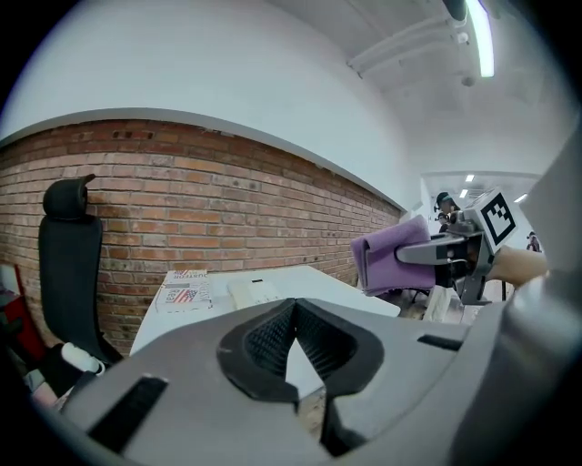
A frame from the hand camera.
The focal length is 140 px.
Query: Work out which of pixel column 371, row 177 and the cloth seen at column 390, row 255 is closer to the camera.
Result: Closer: the cloth seen at column 390, row 255
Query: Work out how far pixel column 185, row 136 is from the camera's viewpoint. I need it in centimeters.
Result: That's 46.2 centimetres.
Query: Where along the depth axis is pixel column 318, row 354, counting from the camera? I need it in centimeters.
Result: I'd estimate 7.4 centimetres.
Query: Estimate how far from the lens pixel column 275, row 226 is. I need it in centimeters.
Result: 77.7 centimetres from the camera.
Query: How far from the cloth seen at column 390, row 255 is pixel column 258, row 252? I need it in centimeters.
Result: ~64.6 centimetres
